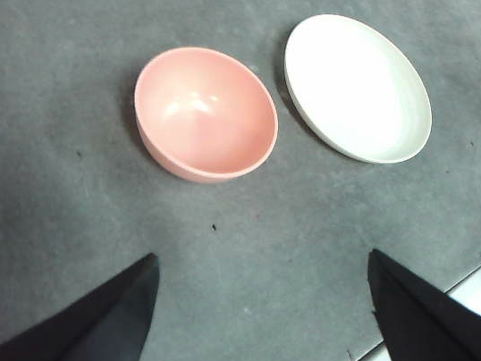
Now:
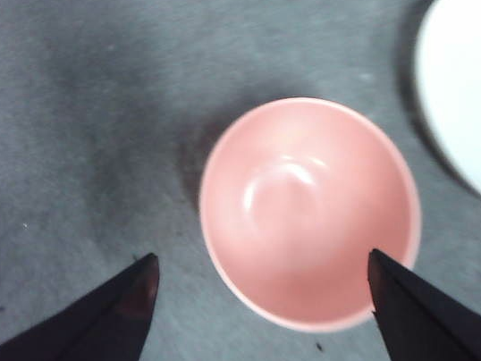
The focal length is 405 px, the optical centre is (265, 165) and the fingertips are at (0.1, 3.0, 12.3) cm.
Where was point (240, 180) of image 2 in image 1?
[161, 101]
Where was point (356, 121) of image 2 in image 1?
[242, 70]
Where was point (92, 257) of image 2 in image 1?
[46, 148]
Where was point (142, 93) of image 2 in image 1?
[93, 52]
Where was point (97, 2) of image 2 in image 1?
out of view
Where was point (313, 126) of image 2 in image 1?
[213, 72]
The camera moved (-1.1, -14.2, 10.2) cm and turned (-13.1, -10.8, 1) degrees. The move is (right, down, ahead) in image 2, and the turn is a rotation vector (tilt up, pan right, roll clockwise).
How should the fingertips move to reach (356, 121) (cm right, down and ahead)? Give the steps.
Same point in image 1: (242, 70)
Lens distortion: small
Corrected for the turn = (242, 70) rotated by (13.1, 10.8, -1) degrees = (318, -37)
Shift in y = -37 - 121 = -158 px
Pixels from centre = -37 - 165 = -202 px
Depth = (focal length * move down - pixels from centre * move ahead) / shift = (405 * (-14.2) - (-202) * 10.2) / (-158) = (-5751 - (-2060.4)) / (-158) = -3690.6 / (-158) = 23.4 cm
Right of the camera = (x - centre x) * depth / focal length = (356 - 265) * 23.4 / 405 = 5.3 cm
Down from the camera = (y - centre y) * depth / focal length = (121 - 165) * 23.4 / 405 = -2.5 cm
Offset = (right, down, depth) - fingertips = (5.3, -2.5, 23.4) - (0.1, 3.0, 12.3) = (5.2, -5.5, 11.1) cm
If I closed now, would that point be between the fingertips? no
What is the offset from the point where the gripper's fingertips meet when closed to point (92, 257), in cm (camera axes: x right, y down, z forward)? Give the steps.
Same point in image 1: (46, 148)
Lens distortion: small
Corrected for the turn = (46, 148) rotated by (13.1, 10.8, -1) degrees = (130, 61)
Shift in y = 61 - 257 = -196 px
Pixels from centre = 61 - 165 = -104 px
Depth = (focal length * move down - pixels from centre * move ahead) / shift = (405 * (-14.2) - (-104) * 10.2) / (-196) = (-5751 - (-1060.8)) / (-196) = -4690.2 / (-196) = 23.9 cm
Right of the camera = (x - centre x) * depth / focal length = (92 - 265) * 23.9 / 405 = -10.2 cm
Down from the camera = (y - centre y) * depth / focal length = (257 - 165) * 23.9 / 405 = 5.4 cm
Offset = (right, down, depth) - fingertips = (-10.2, 5.4, 23.9) - (0.1, 3.0, 12.3) = (-10.3, 2.4, 11.6) cm
If I closed now, would that point be between the fingertips? no
